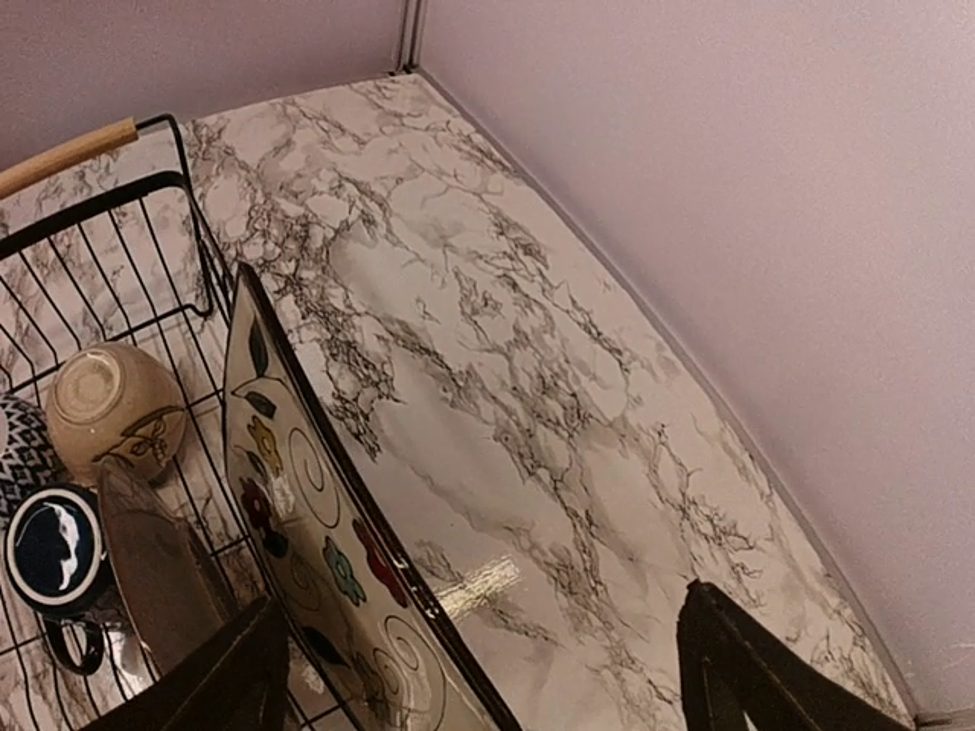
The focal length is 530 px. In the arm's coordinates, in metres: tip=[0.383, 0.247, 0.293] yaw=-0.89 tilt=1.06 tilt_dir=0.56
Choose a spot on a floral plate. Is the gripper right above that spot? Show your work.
Floral plate: pixel (370, 623)
Spot straight below the gripper: (433, 646)
Gap right in the image ≈ -0.020 m
Gap up in the image ≈ 0.012 m
Image right, in the arm's axes = (cos(yaw), sin(yaw)) = (cos(-0.89), sin(-0.89)) = (0.629, -0.777)
Image up, in the arm's axes = (-sin(yaw), cos(yaw)) = (0.777, 0.629)
Move = gap right × image right + gap up × image up = -0.020 × (0.629, -0.777) + 0.012 × (0.777, 0.629) = (-0.003, 0.023) m
Target = tip + move = (0.383, 0.247) + (-0.003, 0.023) = (0.380, 0.270) m
Length of the move = √((-0.003)² + 0.023²) = 0.023 m
Lined up (within 0.02 m)? 0.023 ≥ 0.02, so no
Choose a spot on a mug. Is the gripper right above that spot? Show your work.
Mug: pixel (55, 559)
Spot straight below the gripper: (433, 646)
Gap right in the image ≈ -0.206 m
Gap up in the image ≈ 0.022 m
Image right, in the arm's axes = (cos(yaw), sin(yaw)) = (cos(-0.89), sin(-0.89)) = (0.629, -0.777)
Image up, in the arm's axes = (-sin(yaw), cos(yaw)) = (0.777, 0.629)
Move = gap right × image right + gap up × image up = -0.206 × (0.629, -0.777) + 0.022 × (0.777, 0.629) = (-0.112, 0.174) m
Target = tip + move = (0.383, 0.247) + (-0.112, 0.174) = (0.271, 0.421) m
Length of the move = √((-0.112)² + 0.174²) = 0.207 m
Lined up (within 0.02 m)? 0.207 ≥ 0.02, so no
